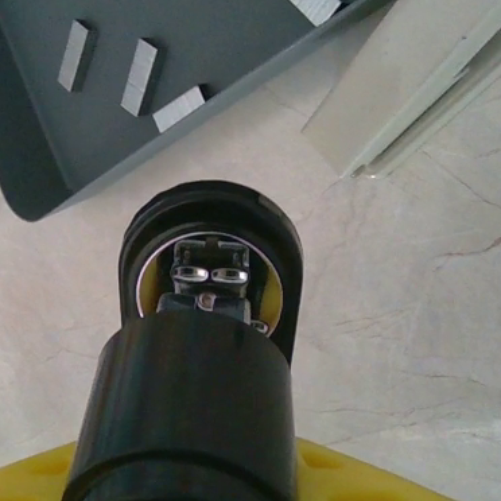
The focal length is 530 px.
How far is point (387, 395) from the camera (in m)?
0.231
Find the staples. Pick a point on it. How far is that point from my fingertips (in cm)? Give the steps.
Where the fingertips would meet: at (180, 468), depth ≈ 9.3 cm
Staples: at (138, 76), depth ≈ 26.1 cm
Forward = object depth - fingertip depth = 26.1 - 9.3 = 16.8 cm
Right of the fingertips ≈ -1.8 cm
Down from the fingertips ≈ -13.0 cm
Straight-line distance = √(forward² + right² + down²) = √(16.8² + (-1.8)² + (-13.0)²) = 21.3 cm
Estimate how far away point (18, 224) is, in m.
0.384
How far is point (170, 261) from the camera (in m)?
0.106
